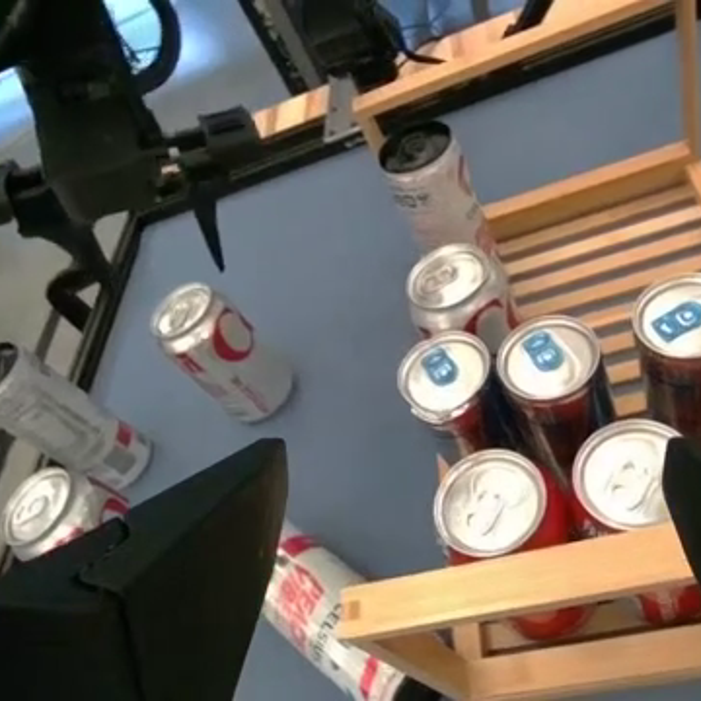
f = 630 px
> Which side edge, left or right, could the silver can located at (57, 507) reach only after the longer sideways trip? Answer in JSON.
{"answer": "right"}
> To back away from the silver-topped can located at (690, 318), should the gripper move toward the left or right side of the image? Answer in JSON.
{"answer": "left"}
> If the silver can located at (57, 507) were shoved straight away from the silver-topped can located at (690, 318), which way would it slide in the camera's view, left or right? Answer in JSON.
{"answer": "left"}
